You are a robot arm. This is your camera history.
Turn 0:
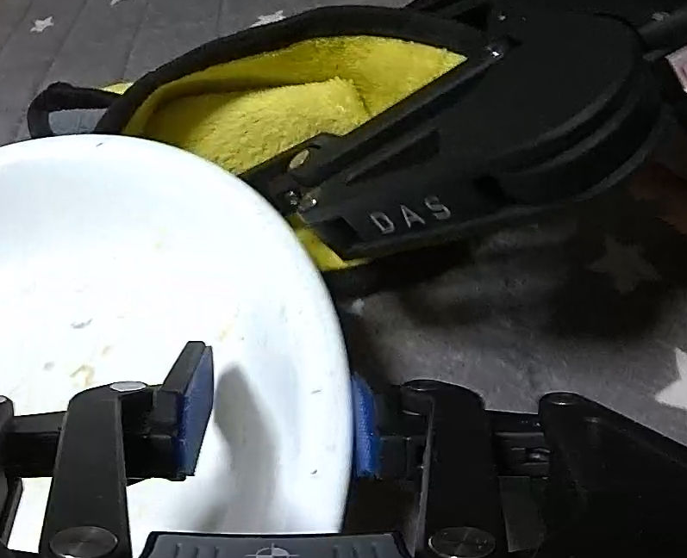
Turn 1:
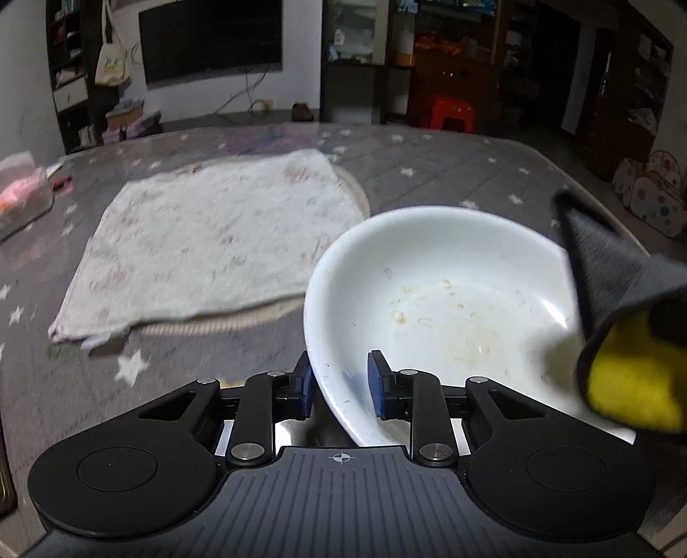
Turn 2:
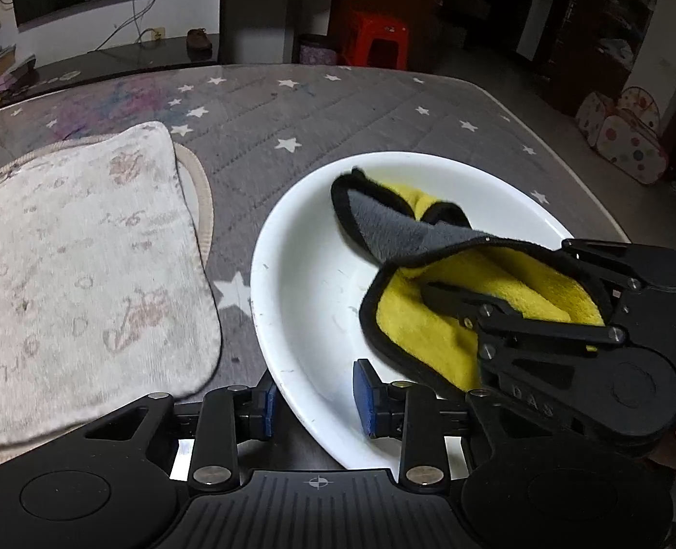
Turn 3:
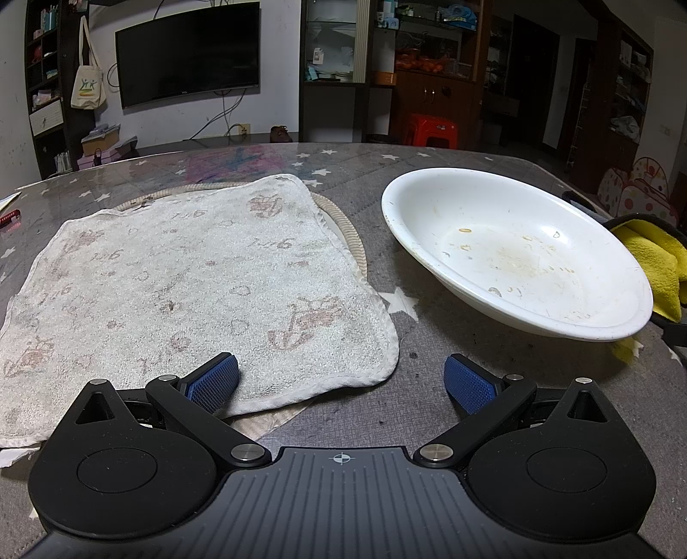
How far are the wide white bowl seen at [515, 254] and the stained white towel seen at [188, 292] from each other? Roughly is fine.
Around 25 cm.
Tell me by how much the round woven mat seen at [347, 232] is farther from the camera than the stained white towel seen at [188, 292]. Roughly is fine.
Around 7 cm.
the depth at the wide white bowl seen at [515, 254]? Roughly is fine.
Around 24 cm.
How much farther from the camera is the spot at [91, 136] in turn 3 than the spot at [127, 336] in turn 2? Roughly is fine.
138 cm.
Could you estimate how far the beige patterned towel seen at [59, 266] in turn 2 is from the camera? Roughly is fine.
Around 19 cm.
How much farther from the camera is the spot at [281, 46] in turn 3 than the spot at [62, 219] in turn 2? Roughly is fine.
145 cm.
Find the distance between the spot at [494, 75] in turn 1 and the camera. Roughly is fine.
Around 190 cm.
